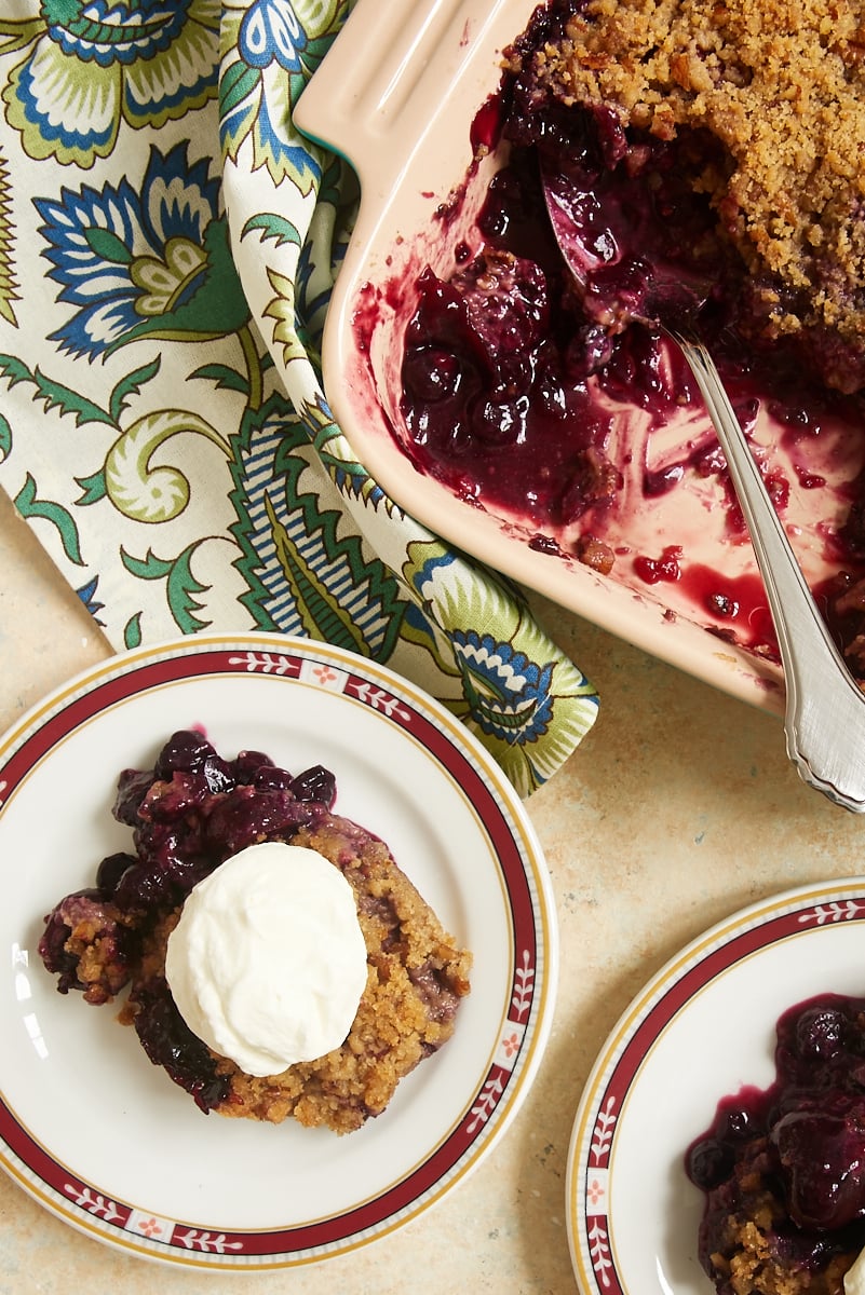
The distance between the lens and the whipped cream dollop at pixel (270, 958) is 487 mm.
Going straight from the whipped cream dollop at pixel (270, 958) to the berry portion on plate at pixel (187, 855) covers 43 mm.
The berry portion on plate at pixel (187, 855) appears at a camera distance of 509 mm.
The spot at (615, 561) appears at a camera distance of 507 mm.
